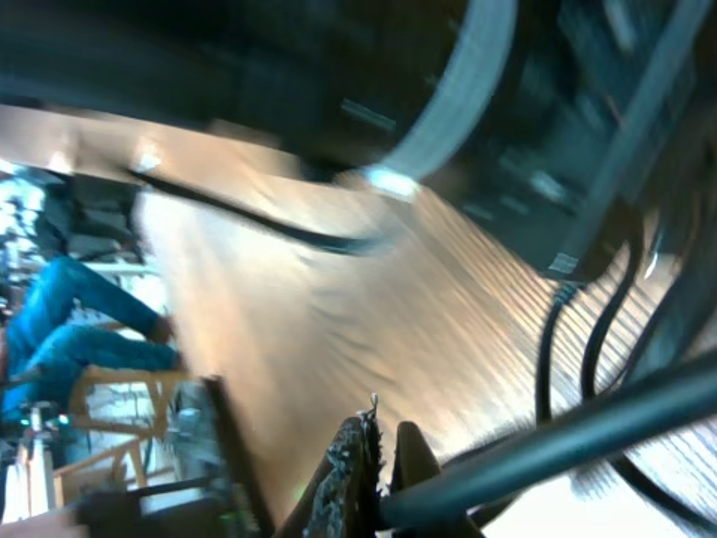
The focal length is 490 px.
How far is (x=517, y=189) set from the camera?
4.36 inches

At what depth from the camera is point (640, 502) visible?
198 mm

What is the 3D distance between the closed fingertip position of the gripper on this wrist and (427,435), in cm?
21.4

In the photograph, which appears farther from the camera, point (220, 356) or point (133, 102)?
point (220, 356)

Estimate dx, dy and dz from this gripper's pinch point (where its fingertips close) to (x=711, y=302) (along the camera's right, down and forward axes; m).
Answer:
(0.134, -0.021, 0.087)

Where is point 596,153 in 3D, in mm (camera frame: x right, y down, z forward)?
(48, -23, 94)

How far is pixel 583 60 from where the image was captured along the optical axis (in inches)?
3.77

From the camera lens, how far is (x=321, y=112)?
9.0 centimetres

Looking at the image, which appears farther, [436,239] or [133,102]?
[436,239]

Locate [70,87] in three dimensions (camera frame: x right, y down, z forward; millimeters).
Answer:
(-45, -29, 79)

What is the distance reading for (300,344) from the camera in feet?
1.352

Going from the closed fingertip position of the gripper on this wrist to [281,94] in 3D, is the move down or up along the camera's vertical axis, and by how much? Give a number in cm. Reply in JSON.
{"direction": "up", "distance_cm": 6.5}

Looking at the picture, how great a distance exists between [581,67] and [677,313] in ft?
0.465

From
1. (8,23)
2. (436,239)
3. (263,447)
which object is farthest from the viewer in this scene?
(263,447)

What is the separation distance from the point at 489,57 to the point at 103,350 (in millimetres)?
1929

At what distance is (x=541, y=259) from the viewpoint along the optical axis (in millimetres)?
103

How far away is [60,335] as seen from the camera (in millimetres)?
1669

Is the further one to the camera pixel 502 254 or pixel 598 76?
pixel 502 254

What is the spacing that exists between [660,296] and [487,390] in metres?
0.104

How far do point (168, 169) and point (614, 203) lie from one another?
71.8cm

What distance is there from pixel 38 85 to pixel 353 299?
0.292 meters

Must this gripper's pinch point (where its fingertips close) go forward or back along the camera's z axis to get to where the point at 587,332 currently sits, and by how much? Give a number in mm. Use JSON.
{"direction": "forward", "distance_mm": 126}

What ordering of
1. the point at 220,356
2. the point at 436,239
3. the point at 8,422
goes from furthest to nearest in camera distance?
the point at 8,422
the point at 220,356
the point at 436,239

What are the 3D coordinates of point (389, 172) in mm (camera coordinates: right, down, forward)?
(7, -22, 109)

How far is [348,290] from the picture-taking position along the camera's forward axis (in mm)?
367

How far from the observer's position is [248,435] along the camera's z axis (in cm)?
47.4

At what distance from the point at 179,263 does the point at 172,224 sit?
6.6 cm
